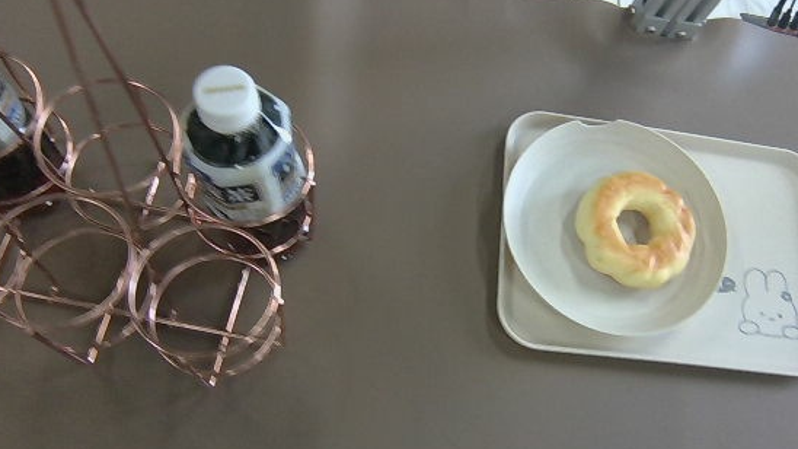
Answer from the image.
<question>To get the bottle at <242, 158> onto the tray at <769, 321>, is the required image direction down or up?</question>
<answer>down</answer>
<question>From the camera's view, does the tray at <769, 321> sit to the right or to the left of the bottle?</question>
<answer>right</answer>
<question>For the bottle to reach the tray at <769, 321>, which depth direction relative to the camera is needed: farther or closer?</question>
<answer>farther</answer>
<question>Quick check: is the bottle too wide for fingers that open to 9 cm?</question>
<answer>no</answer>
